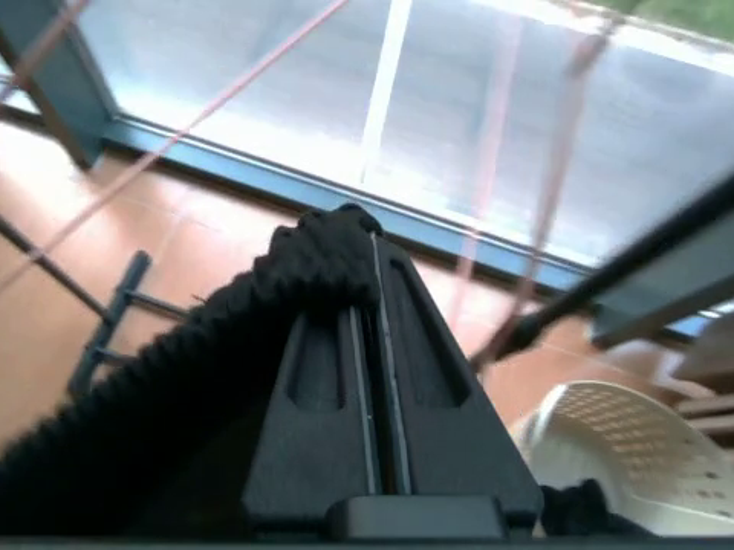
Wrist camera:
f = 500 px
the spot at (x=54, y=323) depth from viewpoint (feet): 3.9
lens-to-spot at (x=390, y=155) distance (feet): 4.2
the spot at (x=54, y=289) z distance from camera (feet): 4.1
